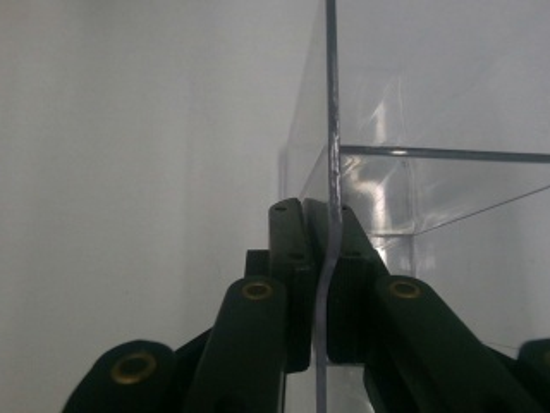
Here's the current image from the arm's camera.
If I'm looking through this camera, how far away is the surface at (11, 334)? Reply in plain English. The depth of the surface at (11, 334) is 15.7 centimetres.
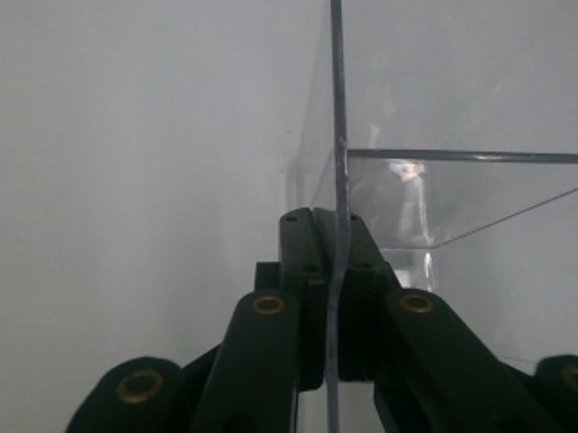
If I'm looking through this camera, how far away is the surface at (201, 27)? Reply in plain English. The depth of the surface at (201, 27) is 19.5 centimetres.
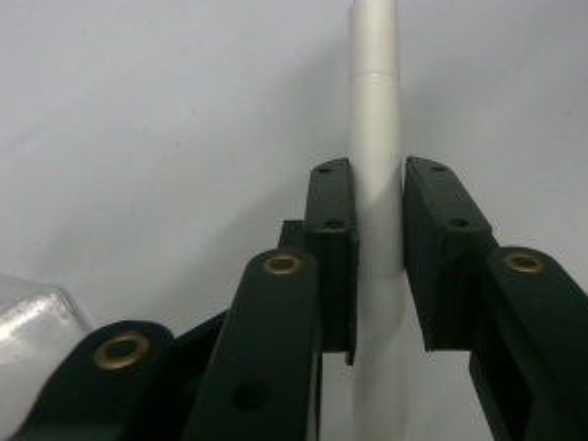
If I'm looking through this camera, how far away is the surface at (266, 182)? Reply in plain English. The depth of the surface at (266, 182) is 14.3 centimetres.
